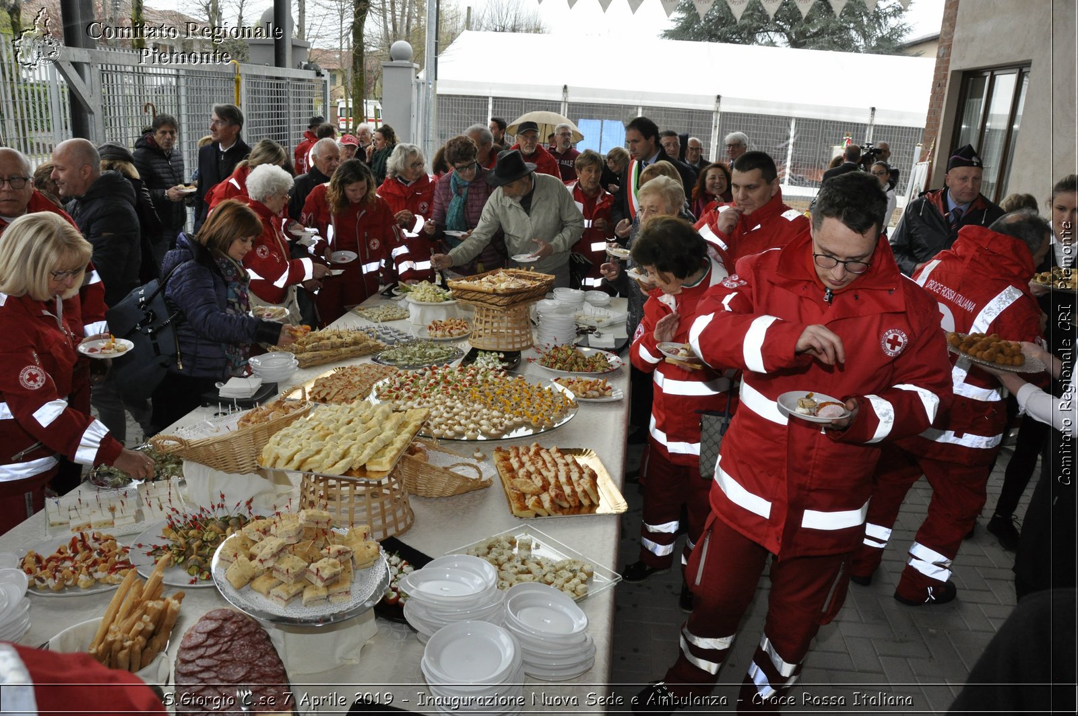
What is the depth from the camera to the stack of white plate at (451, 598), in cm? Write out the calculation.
Edge pixels: (404, 615), (503, 592)
Actual size parallel to the image plane ≈ 28.8 cm
Size in pixels = sqrt((503 - 404)^2 + (615 - 592)^2) = 102 px
Focal length ≈ 720 px
Depth = focal length * actual size / size in pixels = 720 * 28.8 / 102 = 203.3 cm
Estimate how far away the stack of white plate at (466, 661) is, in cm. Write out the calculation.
Edge pixels: (420, 666), (522, 666)
Actual size parallel to the image plane ≈ 25.1 cm
Size in pixels = 522 - 420 = 102 px
Depth = focal length * actual size / size in pixels = 720 * 25.1 / 102 = 177.2 cm
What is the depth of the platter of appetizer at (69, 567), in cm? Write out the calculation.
Edge pixels: (21, 570), (128, 547)
Actual size parallel to the image plane ≈ 33.0 cm
Size in pixels = sqrt((128 - 21)^2 + (570 - 547)^2) = 109 px
Depth = focal length * actual size / size in pixels = 720 * 33.0 / 109 = 218.0 cm
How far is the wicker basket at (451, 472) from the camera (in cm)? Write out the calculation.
Edge pixels: (403, 478), (491, 478)
Actual size parallel to the image plane ≈ 33.7 cm
Size in pixels = 491 - 403 = 88 px
Depth = focal length * actual size / size in pixels = 720 * 33.7 / 88 = 275.7 cm
